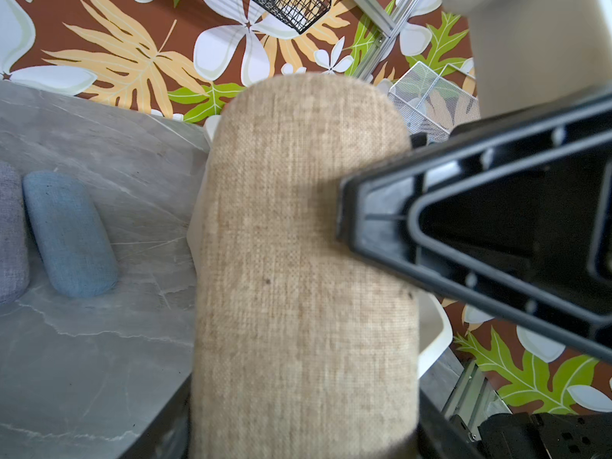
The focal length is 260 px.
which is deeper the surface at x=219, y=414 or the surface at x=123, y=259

The surface at x=123, y=259

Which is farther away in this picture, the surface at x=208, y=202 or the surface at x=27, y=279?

The surface at x=27, y=279

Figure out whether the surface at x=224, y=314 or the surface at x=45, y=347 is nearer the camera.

The surface at x=224, y=314

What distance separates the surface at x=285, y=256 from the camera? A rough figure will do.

Around 0.06 metres

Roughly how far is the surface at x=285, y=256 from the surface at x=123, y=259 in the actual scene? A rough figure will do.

Around 0.33 metres

